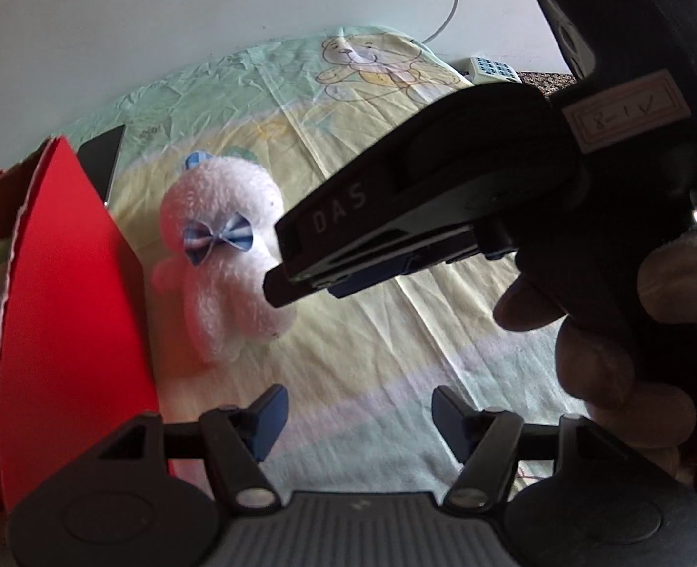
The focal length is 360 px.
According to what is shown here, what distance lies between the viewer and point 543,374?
185mm

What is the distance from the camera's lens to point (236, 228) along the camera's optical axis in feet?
0.594

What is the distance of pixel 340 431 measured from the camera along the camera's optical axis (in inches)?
6.83

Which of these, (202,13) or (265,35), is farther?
(265,35)

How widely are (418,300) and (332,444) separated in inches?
3.80

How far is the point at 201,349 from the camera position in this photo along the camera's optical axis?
177 mm

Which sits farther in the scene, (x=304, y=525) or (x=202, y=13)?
(x=202, y=13)

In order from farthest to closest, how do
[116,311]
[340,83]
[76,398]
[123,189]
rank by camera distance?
[340,83]
[123,189]
[116,311]
[76,398]

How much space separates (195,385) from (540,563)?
18.9 cm

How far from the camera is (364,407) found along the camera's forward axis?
180 millimetres

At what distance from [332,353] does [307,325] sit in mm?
23

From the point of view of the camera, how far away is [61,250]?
0.421 feet

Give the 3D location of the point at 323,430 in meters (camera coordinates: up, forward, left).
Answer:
(-0.073, 0.174, 0.013)

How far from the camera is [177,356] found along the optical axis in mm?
196

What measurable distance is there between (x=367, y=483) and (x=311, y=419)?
4.3cm

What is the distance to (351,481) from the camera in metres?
0.159

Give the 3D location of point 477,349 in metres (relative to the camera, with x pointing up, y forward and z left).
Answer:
(-0.037, 0.196, -0.073)

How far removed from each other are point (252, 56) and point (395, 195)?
489mm

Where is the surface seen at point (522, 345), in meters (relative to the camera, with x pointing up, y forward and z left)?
(-0.035, 0.196, -0.102)

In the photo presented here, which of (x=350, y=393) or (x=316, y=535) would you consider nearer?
(x=316, y=535)

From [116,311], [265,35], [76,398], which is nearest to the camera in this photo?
[76,398]

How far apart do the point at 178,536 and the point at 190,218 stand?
0.528 ft

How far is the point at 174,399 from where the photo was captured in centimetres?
18.1
